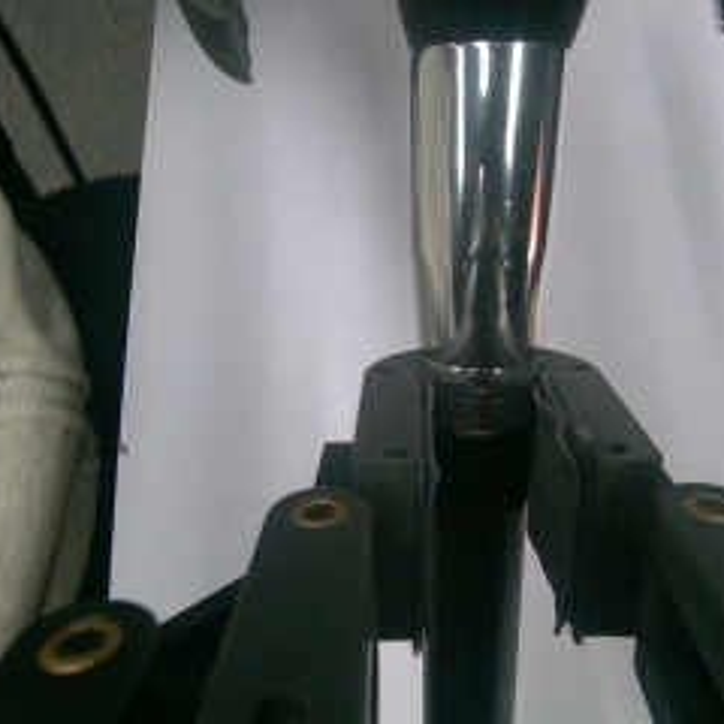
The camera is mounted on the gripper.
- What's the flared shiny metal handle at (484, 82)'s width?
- 0.018 m
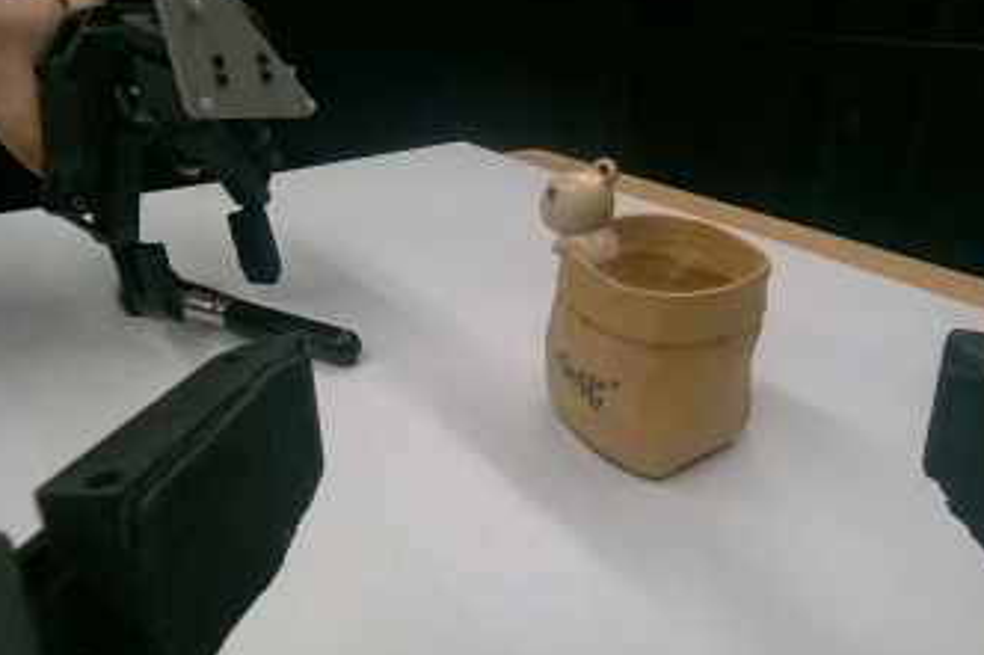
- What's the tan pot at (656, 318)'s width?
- 0.074 m
